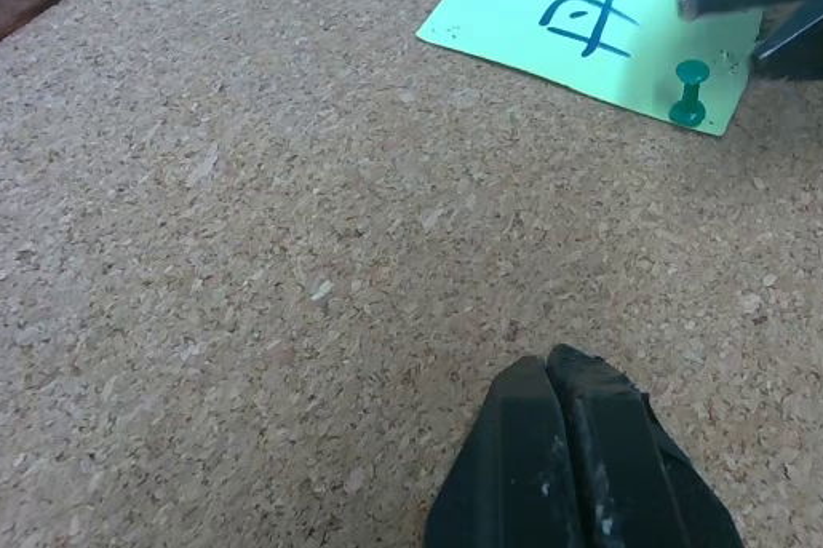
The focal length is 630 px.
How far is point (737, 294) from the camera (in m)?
0.114
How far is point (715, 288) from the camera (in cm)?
11.5
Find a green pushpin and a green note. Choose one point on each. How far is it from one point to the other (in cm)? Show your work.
Green pushpin: at (687, 111), depth ≈ 13.7 cm
Green note: at (579, 15), depth ≈ 15.7 cm
Offset in the image plane ≈ 3.7 cm
Depth offset = 15.7 - 13.7 = 2.0 cm
Total distance = sqrt(offset in the image plane^2 + depth offset^2) = sqrt(3.7^2 + 2.0^2) = 4.2 cm
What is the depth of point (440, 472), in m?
0.097
